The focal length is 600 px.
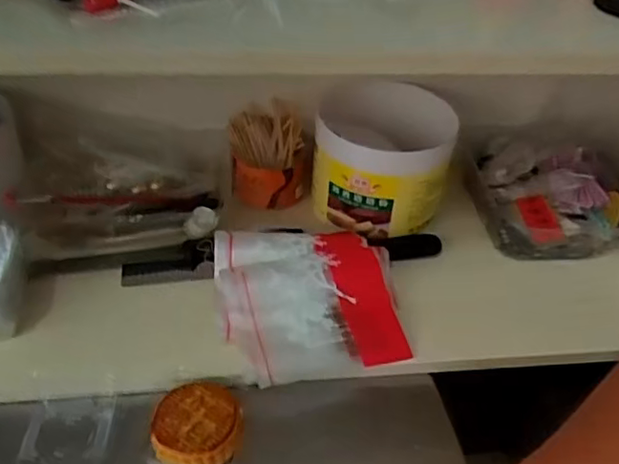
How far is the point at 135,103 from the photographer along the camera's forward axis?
0.637 m

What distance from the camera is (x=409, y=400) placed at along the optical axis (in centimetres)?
53.3

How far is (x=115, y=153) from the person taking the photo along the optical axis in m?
0.632

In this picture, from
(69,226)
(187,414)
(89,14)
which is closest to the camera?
(89,14)

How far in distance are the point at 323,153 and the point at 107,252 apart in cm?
23.9

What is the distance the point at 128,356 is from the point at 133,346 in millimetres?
13

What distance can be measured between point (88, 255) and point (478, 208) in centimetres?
42.5

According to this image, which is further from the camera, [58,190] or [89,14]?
[58,190]

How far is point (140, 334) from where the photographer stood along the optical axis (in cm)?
52.8

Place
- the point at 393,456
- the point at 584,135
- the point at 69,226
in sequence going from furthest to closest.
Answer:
the point at 584,135
the point at 69,226
the point at 393,456

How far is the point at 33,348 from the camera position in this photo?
0.497 meters

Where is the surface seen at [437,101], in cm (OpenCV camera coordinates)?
(13.8, -14.1, 64.6)

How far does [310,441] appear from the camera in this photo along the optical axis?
500 millimetres

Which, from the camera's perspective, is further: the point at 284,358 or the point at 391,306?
the point at 391,306

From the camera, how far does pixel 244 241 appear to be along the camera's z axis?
0.566 metres

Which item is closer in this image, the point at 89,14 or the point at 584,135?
the point at 89,14

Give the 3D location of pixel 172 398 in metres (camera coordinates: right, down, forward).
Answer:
(-0.108, 0.132, 0.470)

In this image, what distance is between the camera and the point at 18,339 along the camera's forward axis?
0.505 metres

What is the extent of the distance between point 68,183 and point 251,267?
0.230 m

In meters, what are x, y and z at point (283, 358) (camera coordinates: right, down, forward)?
(-0.022, 0.106, 0.501)

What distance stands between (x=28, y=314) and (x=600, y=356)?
518 mm

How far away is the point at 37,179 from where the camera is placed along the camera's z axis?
613 mm

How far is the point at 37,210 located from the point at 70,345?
0.146 m
